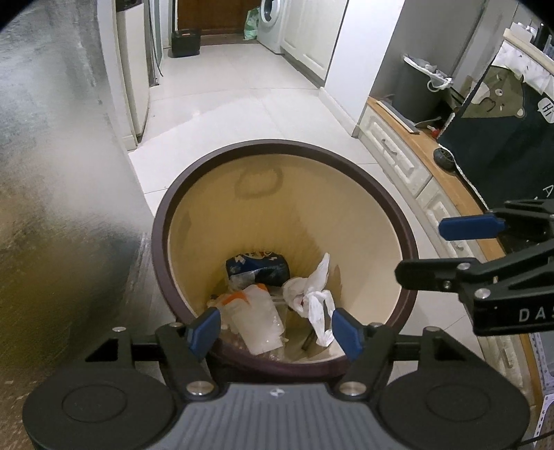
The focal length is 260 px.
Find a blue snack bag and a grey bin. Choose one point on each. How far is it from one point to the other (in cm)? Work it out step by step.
Blue snack bag: at (258, 268), depth ~ 41.7 cm
Grey bin: at (421, 87), depth ~ 79.3 cm
Gap across the image ~ 96.2 cm
Depth gap = 79.3 - 41.7 = 37.6 cm
Total distance = sqrt(gap across the image**2 + depth gap**2) = sqrt(96.2**2 + 37.6**2) = 103.3 cm
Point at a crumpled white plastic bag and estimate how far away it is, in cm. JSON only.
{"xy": [313, 298], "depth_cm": 32.6}
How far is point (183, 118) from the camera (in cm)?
112.6
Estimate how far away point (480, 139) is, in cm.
64.1
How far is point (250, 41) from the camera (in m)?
2.060
